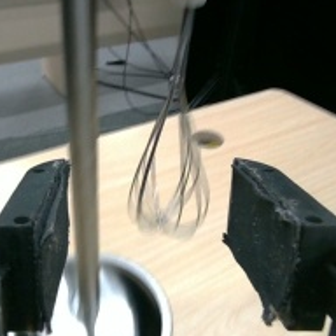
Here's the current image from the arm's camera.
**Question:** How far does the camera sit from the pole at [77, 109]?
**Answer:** Seen from the camera, the pole at [77, 109] lies at a depth of 20.8 cm.

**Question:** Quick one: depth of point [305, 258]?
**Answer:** Point [305, 258] appears at a camera distance of 7.5 cm.

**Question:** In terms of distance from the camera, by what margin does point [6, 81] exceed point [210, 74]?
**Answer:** The depth gap between point [210, 74] and the farther point [6, 81] is 53.7 cm.

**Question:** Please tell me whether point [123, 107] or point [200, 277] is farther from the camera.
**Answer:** Seen from the camera, of point [123, 107] and point [200, 277] the further one is point [123, 107].

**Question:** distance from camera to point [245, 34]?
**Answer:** The depth at point [245, 34] is 154.8 cm.

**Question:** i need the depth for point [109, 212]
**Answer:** From the lens, point [109, 212] is about 45.2 cm away.

